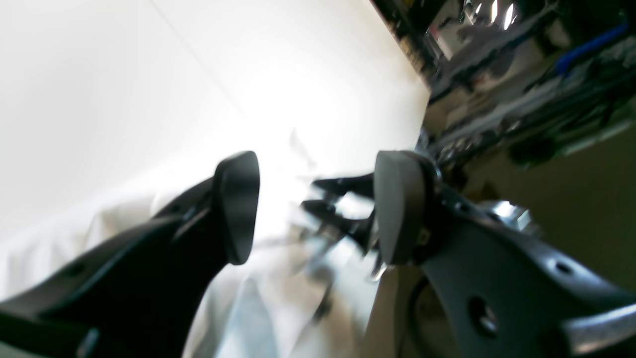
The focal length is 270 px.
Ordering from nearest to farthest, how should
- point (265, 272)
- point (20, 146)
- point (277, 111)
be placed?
point (20, 146) → point (265, 272) → point (277, 111)

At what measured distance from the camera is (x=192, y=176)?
0.26 metres

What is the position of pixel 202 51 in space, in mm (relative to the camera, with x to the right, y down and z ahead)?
(-147, -159, 328)

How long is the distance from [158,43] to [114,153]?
0.14 meters

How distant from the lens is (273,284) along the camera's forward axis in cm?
27.2

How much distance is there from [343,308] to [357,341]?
4.2cm

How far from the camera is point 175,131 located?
0.27 meters

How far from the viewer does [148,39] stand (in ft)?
0.94

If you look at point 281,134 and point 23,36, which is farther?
point 281,134

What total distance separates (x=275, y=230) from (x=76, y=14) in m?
0.28

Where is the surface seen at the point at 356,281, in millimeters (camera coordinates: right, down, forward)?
(42, 130, 352)

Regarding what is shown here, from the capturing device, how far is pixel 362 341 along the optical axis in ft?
1.06

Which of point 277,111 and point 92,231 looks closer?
point 92,231

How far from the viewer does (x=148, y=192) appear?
23.3cm

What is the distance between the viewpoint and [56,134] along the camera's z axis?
0.21m

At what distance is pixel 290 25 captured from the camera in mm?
468

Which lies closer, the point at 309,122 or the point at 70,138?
the point at 70,138

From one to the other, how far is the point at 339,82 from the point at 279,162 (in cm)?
24.6

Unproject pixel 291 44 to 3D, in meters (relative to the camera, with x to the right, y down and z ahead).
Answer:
(-0.054, -0.229, 0.451)

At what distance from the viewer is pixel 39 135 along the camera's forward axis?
0.20 m

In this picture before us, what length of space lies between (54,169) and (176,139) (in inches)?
3.72

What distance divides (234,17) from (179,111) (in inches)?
7.53

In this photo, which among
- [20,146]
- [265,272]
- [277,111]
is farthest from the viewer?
[277,111]
